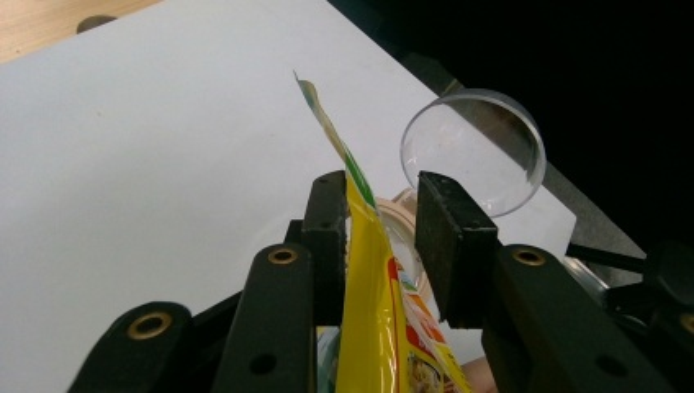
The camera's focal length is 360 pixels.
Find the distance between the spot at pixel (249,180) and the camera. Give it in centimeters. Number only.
30.9
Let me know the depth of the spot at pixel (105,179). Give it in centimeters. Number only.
26.8
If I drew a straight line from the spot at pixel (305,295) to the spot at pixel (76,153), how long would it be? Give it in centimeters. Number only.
29.0
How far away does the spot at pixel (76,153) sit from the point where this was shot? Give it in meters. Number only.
0.268
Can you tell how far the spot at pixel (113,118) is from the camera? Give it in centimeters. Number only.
29.0
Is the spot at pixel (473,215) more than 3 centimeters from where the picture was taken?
Yes.
